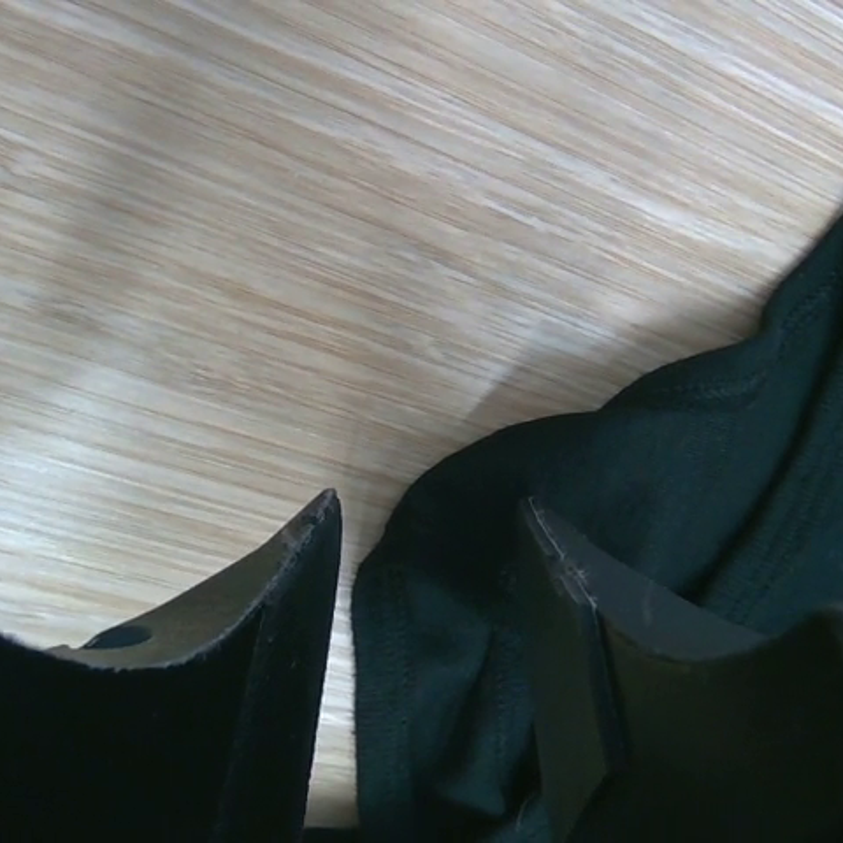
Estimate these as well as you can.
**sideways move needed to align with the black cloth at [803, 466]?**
Right by 0.093 meters.

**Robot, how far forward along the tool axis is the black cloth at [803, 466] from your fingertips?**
0.020 meters.

